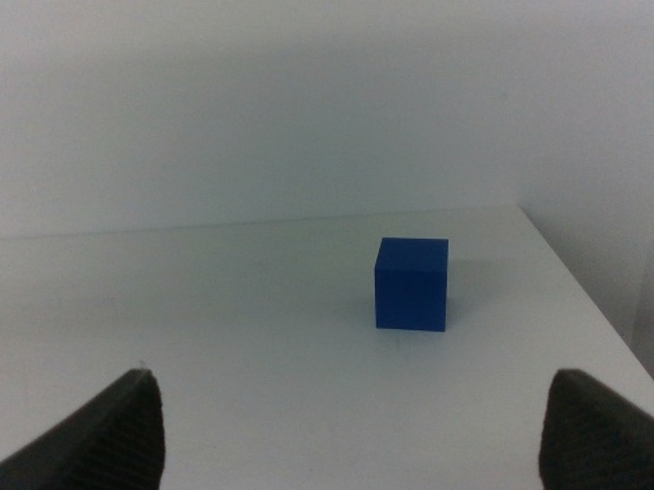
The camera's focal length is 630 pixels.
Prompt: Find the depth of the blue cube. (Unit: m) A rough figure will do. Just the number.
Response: 0.44

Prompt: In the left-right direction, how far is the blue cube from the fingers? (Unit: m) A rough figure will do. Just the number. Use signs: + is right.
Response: 0.06

